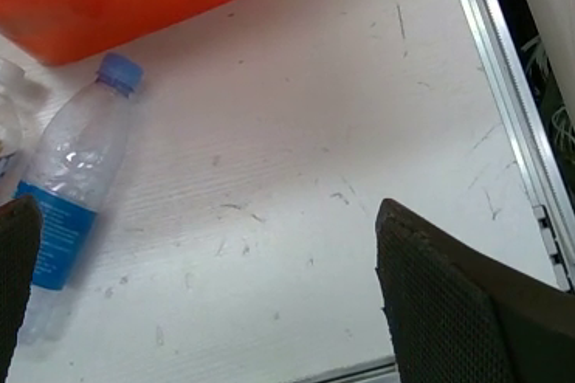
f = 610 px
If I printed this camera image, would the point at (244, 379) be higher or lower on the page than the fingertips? lower
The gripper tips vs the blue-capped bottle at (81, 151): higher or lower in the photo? lower
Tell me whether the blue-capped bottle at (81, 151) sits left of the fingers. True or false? true
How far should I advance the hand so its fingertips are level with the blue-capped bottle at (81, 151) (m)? 0.202 m
